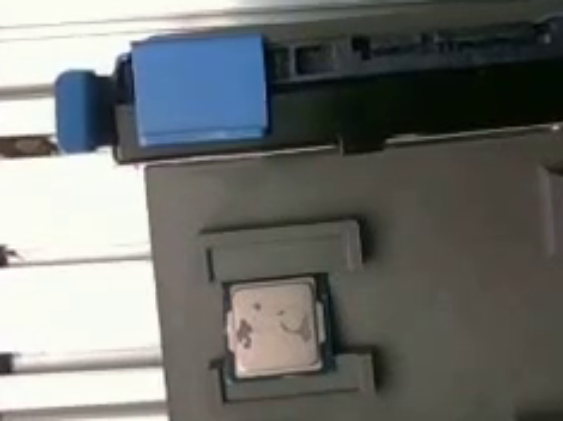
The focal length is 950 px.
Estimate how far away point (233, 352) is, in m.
0.33
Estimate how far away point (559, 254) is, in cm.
34.2
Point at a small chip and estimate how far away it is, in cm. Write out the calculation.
Pixel: (276, 333)
Endpoints: (226, 332), (324, 324)
Span in the image = √((324 − 226)² + (332 − 324)²) = 98 px
Real span ≈ 3.4 cm
Depth = focal length × real span ÷ span in the image = 950 × 3.4 ÷ 98 = 33.0 cm
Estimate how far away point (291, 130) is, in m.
0.19
